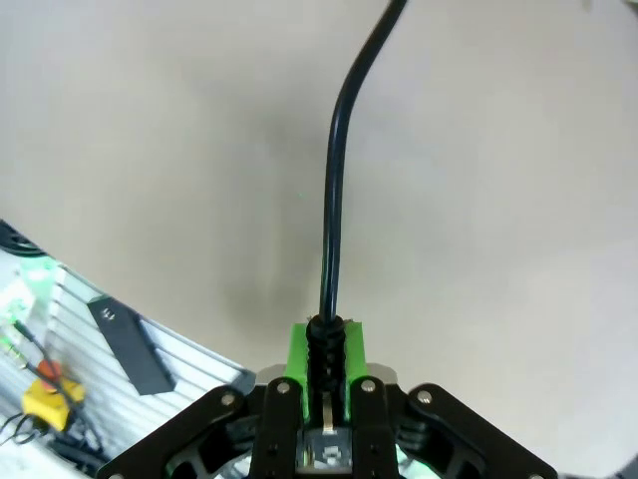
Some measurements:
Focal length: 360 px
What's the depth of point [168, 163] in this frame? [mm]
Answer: I'd say 195 millimeters.
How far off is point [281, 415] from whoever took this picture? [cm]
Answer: Maybe 9.0 centimeters.
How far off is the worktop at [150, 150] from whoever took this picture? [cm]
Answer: The camera is 19.2 centimeters from the worktop at [150, 150].
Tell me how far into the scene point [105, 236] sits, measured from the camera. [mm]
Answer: 210 millimeters or so.
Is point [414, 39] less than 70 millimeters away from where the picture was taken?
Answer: no
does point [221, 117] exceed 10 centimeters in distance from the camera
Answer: yes
